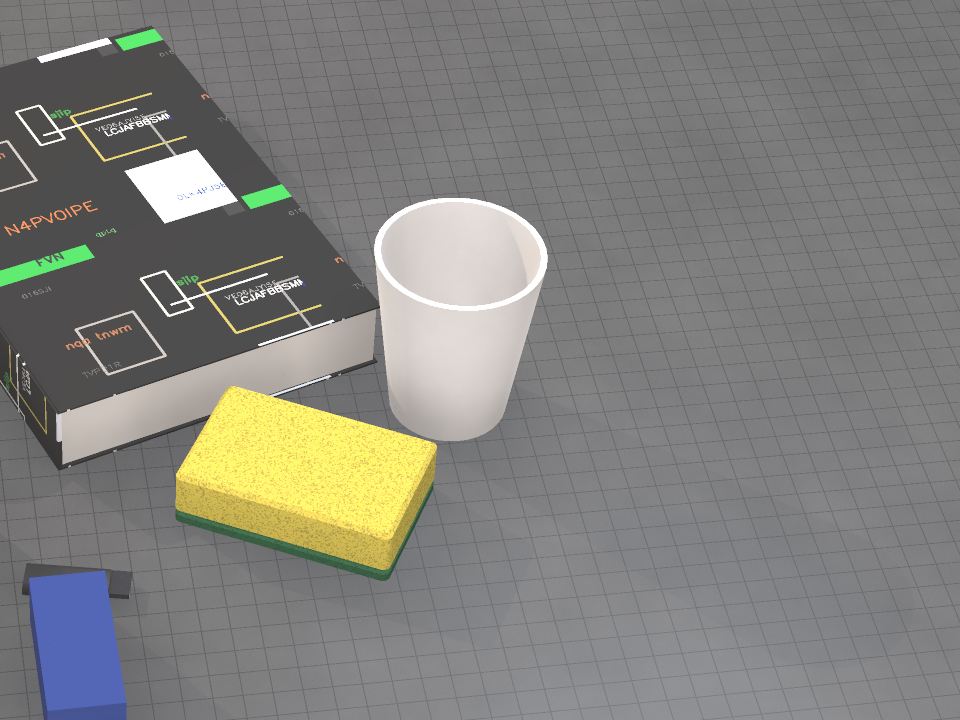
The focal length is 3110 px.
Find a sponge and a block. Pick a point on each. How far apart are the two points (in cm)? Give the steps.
Sponge: at (306, 482), depth ≈ 136.9 cm
Block: at (76, 648), depth ≈ 129.0 cm
Difference across the image ≈ 11.2 cm
Depth difference = 136.9 - 129.0 = 7.9 cm
Distance = √(difference across the image² + depth difference²) = √(11.2² + 7.9²) = 13.7 cm
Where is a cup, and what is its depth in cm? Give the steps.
Location: (454, 345)
Edge pixels: (455, 198), (479, 435)
Span in pixels = √((479 - 455)² + (435 - 198)²) = 238 px
Actual span ≈ 11.0 cm
Depth = focal length × actual span / span in pixels = 3110 × 11.0 / 238 = 143.7 cm
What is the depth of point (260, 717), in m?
1.305
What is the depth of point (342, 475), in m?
1.374
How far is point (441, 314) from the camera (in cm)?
137.1
